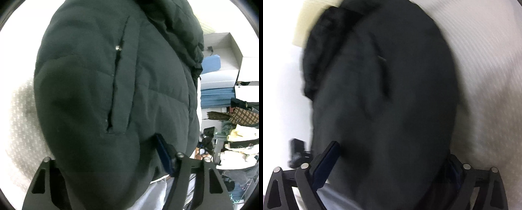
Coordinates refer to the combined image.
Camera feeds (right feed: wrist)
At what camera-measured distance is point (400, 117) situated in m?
0.10

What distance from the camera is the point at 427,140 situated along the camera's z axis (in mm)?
81

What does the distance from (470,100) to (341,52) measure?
10.31 inches

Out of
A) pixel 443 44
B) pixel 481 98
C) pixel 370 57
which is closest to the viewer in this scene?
pixel 481 98

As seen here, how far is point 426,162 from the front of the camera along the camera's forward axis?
0.07m

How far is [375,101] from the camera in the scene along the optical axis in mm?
118

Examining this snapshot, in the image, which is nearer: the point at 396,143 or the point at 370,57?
the point at 396,143

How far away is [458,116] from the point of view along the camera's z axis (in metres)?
0.09

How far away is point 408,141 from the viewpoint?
8.6cm

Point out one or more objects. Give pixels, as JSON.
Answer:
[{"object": "cream ribbed pillow", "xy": [315, 10]}]

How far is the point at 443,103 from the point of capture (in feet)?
0.28

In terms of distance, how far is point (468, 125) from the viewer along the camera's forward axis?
8.2 cm

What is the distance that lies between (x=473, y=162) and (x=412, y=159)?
58 millimetres

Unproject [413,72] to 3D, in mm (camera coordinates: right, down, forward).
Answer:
(20, -31, 102)

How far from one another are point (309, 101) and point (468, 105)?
1.75 metres

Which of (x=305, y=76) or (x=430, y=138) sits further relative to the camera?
(x=305, y=76)

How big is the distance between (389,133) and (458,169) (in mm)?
67

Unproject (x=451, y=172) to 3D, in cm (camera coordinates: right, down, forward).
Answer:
(4.9, 5.3, 7.1)
